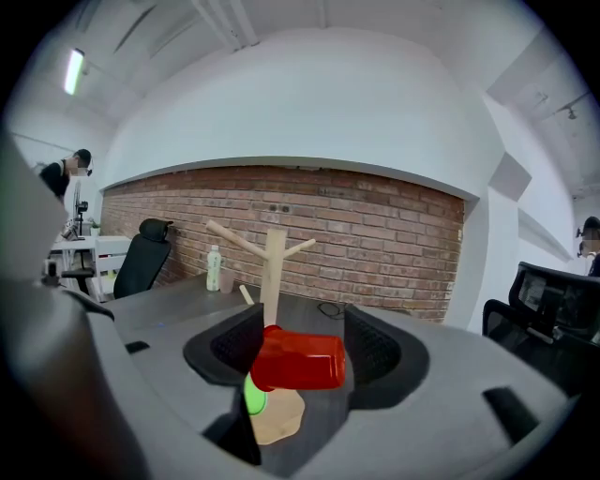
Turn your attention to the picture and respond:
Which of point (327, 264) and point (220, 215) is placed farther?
point (220, 215)

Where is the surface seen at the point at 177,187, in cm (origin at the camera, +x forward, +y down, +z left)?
(88.2, -38.1, 97.9)

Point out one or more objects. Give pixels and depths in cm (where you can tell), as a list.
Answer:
- tree (273, 262): 14.7 cm
- red cup (297, 362)

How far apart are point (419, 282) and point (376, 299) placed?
0.865ft

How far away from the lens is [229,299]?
0.557 meters

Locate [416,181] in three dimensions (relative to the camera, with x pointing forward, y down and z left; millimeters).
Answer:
(558, -264, -572)

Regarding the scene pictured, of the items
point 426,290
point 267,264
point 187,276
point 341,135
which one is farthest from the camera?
point 187,276

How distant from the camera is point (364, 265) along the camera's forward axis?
0.668 meters

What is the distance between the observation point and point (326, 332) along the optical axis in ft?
1.449

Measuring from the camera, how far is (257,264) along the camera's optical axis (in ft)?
2.489

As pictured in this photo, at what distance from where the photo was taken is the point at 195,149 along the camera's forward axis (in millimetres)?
690

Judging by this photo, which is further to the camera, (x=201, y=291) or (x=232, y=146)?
(x=232, y=146)

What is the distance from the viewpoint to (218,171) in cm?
81.0

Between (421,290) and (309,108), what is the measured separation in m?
1.133

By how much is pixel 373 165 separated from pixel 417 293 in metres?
0.711

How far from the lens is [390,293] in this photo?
0.641 metres

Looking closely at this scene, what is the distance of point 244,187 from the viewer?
776 millimetres

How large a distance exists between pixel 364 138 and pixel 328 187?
290mm
